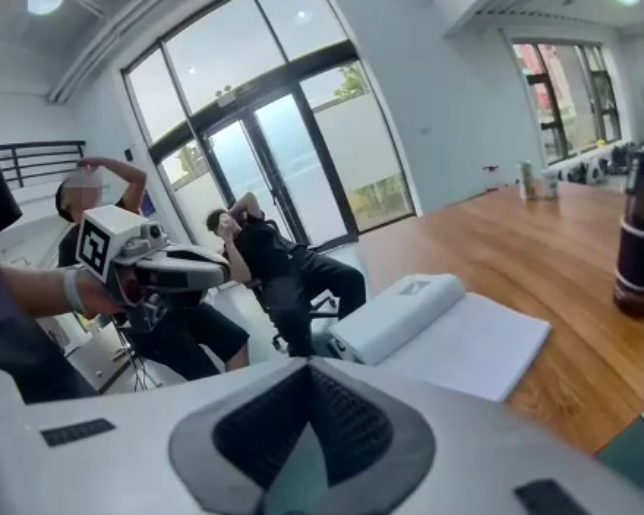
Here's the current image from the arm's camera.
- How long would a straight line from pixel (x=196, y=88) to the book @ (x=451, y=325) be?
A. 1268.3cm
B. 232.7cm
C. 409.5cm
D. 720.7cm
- C
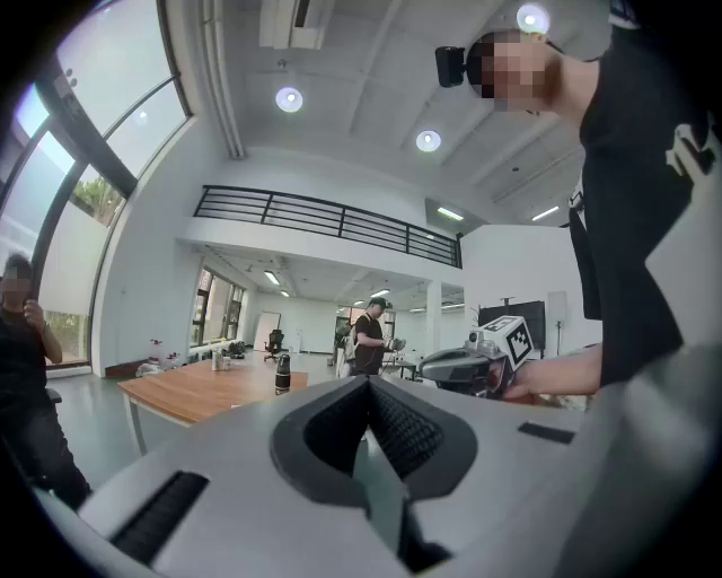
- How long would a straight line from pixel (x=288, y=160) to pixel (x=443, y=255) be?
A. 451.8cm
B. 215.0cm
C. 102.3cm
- A
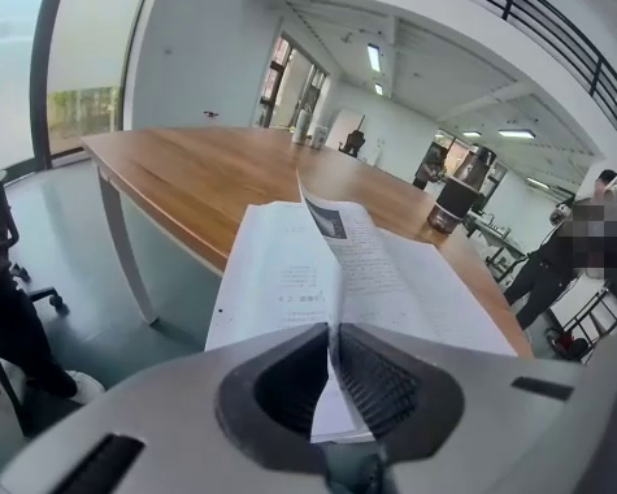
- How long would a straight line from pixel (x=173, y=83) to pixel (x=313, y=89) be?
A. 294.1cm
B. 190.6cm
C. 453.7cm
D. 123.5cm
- C
